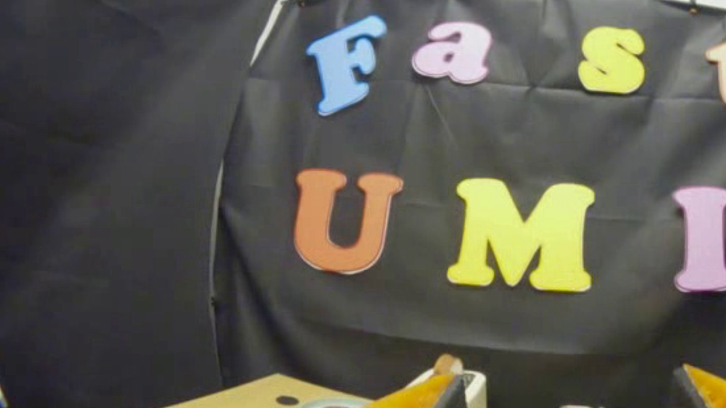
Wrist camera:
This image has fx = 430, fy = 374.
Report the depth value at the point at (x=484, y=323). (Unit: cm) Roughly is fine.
The point at (x=484, y=323) sits about 98 centimetres away.
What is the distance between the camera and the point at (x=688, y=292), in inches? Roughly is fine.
I'd estimate 30 inches.
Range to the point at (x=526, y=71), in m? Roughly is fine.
1.16 metres or so.
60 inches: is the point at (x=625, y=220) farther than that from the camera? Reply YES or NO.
NO
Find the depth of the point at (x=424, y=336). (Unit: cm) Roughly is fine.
104 centimetres, roughly.
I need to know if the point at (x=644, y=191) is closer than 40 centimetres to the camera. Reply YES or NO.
NO
